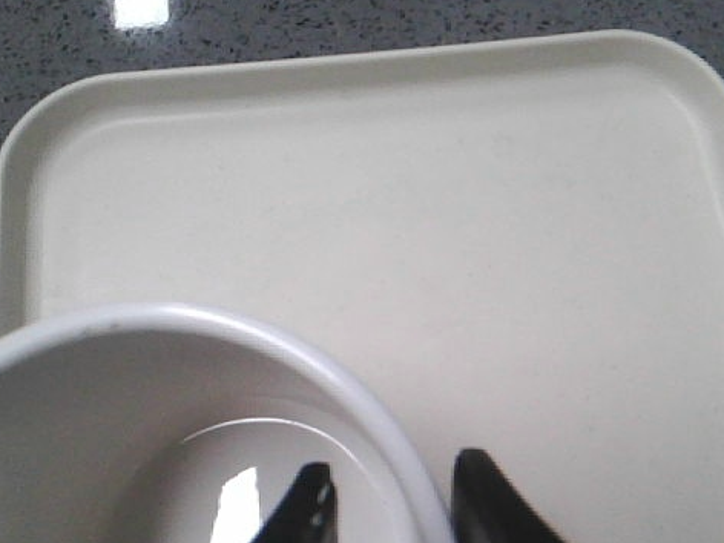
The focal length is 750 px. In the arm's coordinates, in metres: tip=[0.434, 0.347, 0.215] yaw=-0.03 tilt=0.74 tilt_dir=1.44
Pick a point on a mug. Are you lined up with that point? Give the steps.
Mug: pixel (86, 465)
Spot straight below the gripper: (407, 516)
Gap right in the image ~ -0.062 m
Gap up in the image ~ 0.015 m
Image right, in the arm's axes = (cos(yaw), sin(yaw)) = (cos(-0.03), sin(-0.03)) = (1.000, -0.030)
Image up, in the arm's axes = (-sin(yaw), cos(yaw)) = (0.030, 1.000)
Move = gap right * image right + gap up * image up = -0.062 * (1.000, -0.030) + 0.015 * (0.030, 1.000) = (-0.062, 0.017) m
New position = tip + move = (0.434, 0.347) + (-0.062, 0.017) = (0.372, 0.364) m
Length of the move = sqrt((-0.062)**2 + 0.017**2) = 0.064 m
Lined up (within 0.02 m)? 0.064 >= 0.02, so no
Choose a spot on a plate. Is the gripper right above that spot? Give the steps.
Plate: pixel (516, 235)
Spot straight below the gripper: (407, 516)
Gap right in the image ~ 0.042 m
Gap up in the image ~ 0.090 m
Image right, in the arm's axes = (cos(yaw), sin(yaw)) = (cos(-0.03), sin(-0.03)) = (1.000, -0.030)
Image up, in the arm's axes = (-sin(yaw), cos(yaw)) = (0.030, 1.000)
Move = gap right * image right + gap up * image up = 0.042 * (1.000, -0.030) + 0.090 * (0.030, 1.000) = (0.045, 0.089) m
New position = tip + move = (0.434, 0.347) + (0.045, 0.089) = (0.479, 0.436) m
Length of the move = sqrt(0.045**2 + 0.089**2) = 0.100 m
Lined up (within 0.02 m)? 0.100 >= 0.02, so no
